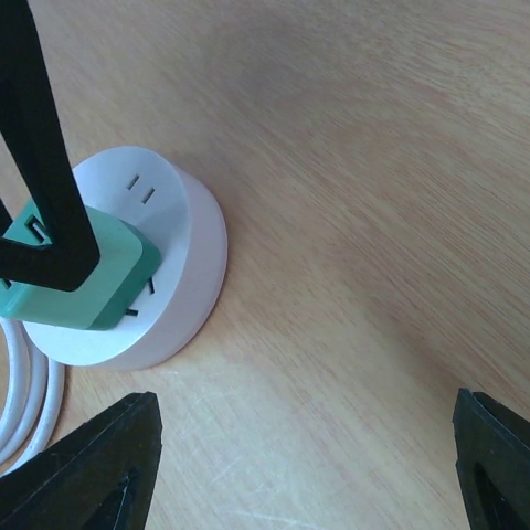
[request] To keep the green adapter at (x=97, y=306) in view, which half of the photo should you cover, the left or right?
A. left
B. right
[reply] B
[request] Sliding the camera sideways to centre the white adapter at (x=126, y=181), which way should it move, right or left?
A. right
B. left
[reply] B
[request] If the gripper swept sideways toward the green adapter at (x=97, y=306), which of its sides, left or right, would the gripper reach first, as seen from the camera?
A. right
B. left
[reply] A
